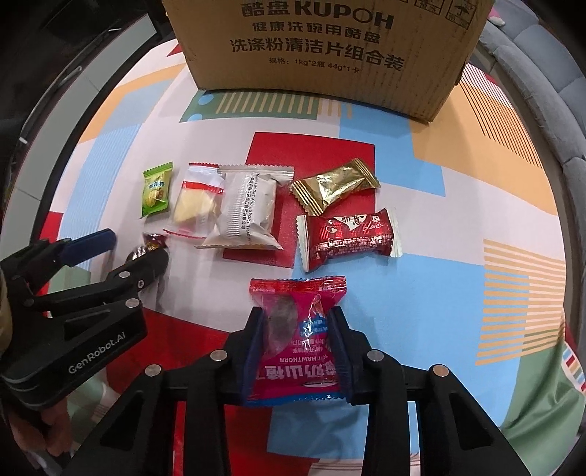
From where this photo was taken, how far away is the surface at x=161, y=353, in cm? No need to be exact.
approx. 13 centimeters
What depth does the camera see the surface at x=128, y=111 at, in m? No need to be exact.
approx. 0.19 meters
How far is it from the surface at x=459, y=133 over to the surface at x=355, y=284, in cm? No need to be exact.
approx. 19 centimeters
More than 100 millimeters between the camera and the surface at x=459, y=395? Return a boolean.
false
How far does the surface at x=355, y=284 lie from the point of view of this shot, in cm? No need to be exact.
approx. 13 centimeters
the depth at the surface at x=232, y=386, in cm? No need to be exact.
approx. 7 centimeters
